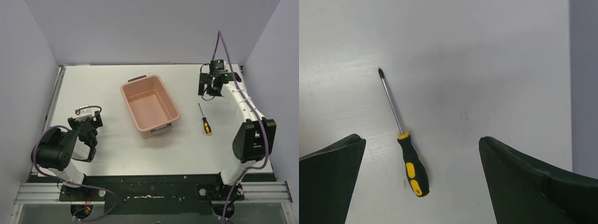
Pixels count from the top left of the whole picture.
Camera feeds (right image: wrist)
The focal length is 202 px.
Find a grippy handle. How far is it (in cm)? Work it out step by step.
Position in the image: (413, 171)
Edges: (403, 134), (423, 196)
Apparent size = sqrt((423 - 403)^2 + (196 - 134)^2) = 65 px
Real size: about 9.9 cm
Distance from the camera = focal length * real size / apparent size = 202 * 9.9 / 65 = 30.8 cm
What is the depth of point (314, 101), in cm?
28.0
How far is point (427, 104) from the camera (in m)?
0.30
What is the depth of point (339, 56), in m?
0.27
